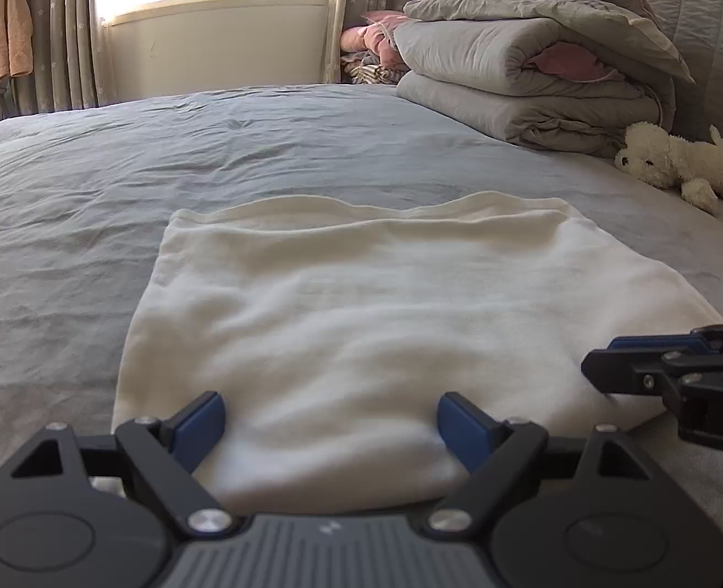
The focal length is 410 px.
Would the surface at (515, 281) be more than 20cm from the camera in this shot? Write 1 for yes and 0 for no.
1
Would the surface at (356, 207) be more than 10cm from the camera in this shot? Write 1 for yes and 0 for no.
1
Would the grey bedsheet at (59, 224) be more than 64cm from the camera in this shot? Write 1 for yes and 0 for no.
0
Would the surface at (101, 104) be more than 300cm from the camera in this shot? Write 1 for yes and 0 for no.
0
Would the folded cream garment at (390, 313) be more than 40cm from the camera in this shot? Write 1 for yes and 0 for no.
0
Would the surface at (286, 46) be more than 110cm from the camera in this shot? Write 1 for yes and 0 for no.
1
